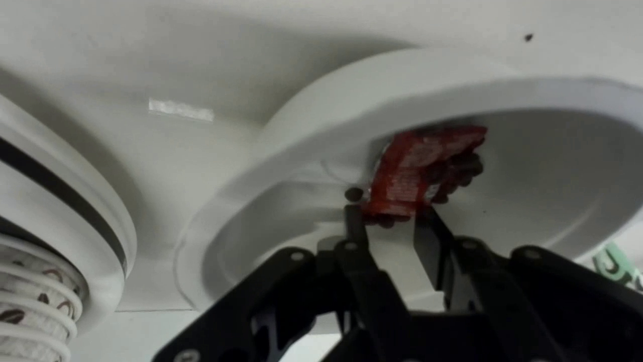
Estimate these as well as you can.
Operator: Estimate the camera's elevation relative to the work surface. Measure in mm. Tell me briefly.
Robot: The camera is at 99 mm.
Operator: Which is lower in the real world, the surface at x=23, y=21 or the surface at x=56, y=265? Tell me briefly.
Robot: The surface at x=23, y=21 is lower.
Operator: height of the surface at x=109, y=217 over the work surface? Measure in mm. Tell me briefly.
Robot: It's 18 mm up.
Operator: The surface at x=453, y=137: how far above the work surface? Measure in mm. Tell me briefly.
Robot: Its height is 19 mm.
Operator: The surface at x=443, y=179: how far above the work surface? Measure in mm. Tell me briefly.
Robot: Its height is 22 mm.
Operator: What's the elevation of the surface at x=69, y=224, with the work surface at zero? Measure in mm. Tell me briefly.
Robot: It's 30 mm up.
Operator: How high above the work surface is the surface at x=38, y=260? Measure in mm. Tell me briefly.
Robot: Its height is 27 mm.
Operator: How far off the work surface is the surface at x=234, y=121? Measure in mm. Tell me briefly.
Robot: It's 0 mm up.
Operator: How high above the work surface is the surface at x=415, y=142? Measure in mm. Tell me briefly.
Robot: It's 19 mm up.
